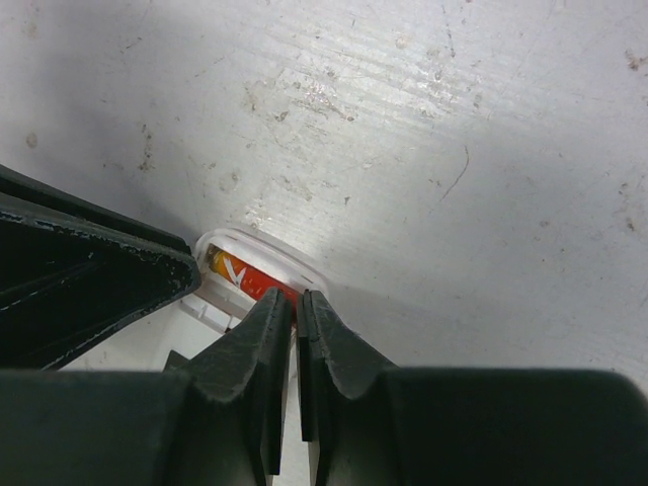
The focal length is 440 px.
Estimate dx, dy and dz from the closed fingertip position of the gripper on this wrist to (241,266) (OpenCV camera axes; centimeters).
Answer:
(-2.1, -0.9, 1.9)

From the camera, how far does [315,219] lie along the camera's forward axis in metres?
0.164

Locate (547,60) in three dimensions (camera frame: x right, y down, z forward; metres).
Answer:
(0.067, -0.055, 0.135)

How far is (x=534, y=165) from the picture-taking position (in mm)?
142

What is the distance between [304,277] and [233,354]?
0.082 meters

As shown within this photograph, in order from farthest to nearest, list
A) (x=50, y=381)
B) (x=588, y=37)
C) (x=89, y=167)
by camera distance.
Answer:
1. (x=89, y=167)
2. (x=588, y=37)
3. (x=50, y=381)

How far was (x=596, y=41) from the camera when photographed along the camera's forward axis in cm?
13.1

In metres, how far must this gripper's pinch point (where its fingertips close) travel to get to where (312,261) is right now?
0.022

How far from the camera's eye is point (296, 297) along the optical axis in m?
0.161

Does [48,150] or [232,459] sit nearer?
[232,459]

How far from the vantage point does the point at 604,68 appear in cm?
13.2

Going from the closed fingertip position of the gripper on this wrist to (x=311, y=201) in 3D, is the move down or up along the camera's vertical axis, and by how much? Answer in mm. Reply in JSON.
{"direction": "up", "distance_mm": 33}

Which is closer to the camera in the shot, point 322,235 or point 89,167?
point 322,235

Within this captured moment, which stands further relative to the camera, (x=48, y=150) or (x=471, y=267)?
(x=48, y=150)

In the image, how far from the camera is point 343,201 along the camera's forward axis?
0.160 metres

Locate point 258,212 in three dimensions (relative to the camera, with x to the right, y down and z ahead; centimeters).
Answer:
(-2.5, -1.2, 16.9)

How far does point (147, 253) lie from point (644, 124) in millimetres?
156

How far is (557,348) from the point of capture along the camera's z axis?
15.0cm

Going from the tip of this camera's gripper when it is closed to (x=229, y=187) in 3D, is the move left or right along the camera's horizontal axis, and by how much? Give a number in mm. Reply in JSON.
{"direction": "left", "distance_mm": 26}

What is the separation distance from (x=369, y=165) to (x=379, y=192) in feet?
0.033

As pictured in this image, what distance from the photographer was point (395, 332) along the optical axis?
0.538ft

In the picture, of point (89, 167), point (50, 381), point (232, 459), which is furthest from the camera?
point (89, 167)

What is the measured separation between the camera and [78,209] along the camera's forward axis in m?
0.143

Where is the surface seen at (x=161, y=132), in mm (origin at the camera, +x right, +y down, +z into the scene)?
(-65, -45, 173)

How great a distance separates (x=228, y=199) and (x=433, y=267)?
0.268ft

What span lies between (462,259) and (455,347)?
3.2cm

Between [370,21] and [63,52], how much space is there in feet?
0.425
